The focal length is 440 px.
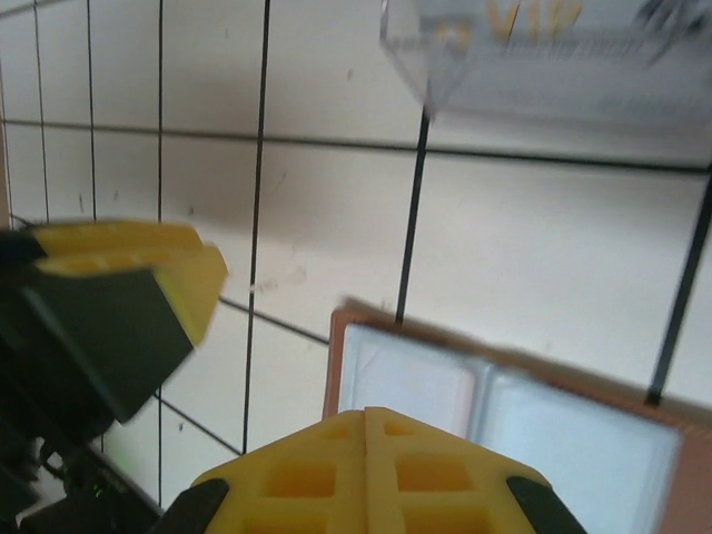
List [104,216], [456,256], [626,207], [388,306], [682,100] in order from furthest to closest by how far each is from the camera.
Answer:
[104,216] → [388,306] → [456,256] → [626,207] → [682,100]

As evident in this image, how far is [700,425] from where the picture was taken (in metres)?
0.140

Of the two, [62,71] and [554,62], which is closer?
[554,62]

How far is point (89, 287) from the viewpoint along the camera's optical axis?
138 mm

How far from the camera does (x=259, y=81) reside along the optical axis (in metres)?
0.235

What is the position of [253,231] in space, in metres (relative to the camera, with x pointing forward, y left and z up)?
(0.253, 0.059, 0.023)

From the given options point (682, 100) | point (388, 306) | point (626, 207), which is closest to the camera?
point (682, 100)

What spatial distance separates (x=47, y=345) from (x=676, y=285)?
201 millimetres

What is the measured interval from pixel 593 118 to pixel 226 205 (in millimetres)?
198

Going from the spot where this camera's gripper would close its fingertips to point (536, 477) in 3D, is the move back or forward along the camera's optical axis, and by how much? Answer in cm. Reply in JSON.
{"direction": "back", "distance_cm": 3.0}

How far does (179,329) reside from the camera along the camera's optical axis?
6.35 inches

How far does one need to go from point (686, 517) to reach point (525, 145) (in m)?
0.134

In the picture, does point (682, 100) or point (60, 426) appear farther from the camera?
point (60, 426)

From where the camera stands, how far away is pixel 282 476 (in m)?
0.070

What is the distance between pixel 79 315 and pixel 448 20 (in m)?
0.149

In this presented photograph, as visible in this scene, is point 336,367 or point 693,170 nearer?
point 693,170

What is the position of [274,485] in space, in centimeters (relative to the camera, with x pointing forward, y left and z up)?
(6.8, 1.3, -3.3)

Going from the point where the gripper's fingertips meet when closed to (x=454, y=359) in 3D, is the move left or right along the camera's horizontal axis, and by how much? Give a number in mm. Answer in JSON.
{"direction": "right", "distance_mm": 38}

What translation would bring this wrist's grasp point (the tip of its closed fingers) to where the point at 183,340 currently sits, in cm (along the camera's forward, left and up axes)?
(7.0, 6.6, 0.9)

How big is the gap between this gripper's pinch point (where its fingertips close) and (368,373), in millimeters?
111

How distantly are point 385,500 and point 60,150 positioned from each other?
452mm

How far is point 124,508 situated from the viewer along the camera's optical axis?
0.385 metres

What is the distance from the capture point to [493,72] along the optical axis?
0.478ft

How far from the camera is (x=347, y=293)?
21.8 cm

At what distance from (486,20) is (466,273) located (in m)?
0.091

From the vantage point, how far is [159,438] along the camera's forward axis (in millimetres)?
351

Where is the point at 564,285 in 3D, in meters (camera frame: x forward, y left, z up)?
(0.158, -0.076, -0.005)
